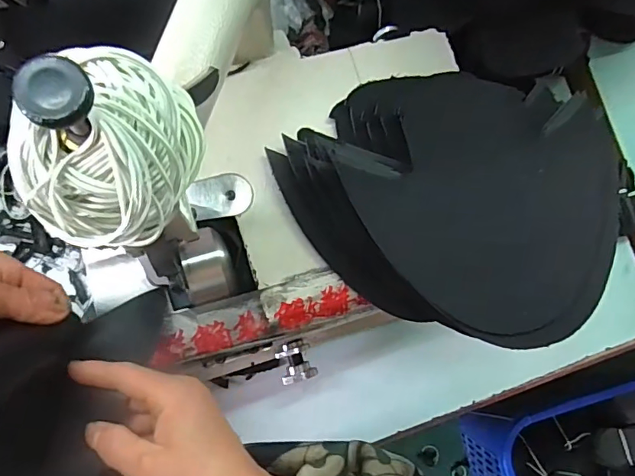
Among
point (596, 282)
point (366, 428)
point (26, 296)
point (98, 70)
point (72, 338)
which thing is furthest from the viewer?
point (366, 428)

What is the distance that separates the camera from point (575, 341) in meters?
0.561

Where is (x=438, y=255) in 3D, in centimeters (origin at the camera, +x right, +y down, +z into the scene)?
(9.0, 1.4, 35.8)

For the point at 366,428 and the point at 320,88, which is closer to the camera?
the point at 320,88

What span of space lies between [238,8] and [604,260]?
31.0 cm

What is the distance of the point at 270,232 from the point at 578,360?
0.403 metres

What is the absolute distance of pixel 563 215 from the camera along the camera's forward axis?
0.368m

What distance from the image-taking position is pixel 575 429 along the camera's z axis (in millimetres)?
1037

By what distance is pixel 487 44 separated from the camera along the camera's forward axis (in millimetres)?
475

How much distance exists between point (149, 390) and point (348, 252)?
172mm

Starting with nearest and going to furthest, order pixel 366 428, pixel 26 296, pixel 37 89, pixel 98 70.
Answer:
1. pixel 37 89
2. pixel 98 70
3. pixel 26 296
4. pixel 366 428

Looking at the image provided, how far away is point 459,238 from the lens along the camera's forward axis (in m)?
0.362

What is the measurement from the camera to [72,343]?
1.015ft

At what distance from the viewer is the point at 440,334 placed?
546 mm

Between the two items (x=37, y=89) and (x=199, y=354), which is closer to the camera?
(x=37, y=89)

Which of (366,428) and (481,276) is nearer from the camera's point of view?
(481,276)

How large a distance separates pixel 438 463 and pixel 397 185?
1131 mm

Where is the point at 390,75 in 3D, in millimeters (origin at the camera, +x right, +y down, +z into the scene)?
(61, -133, 416)

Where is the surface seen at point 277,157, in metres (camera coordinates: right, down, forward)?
(-0.032, -0.061, 0.384)

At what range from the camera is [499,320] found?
0.359 metres

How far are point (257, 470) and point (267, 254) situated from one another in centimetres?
16.0

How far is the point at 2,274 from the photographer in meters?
0.282

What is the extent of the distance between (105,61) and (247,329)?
0.232m
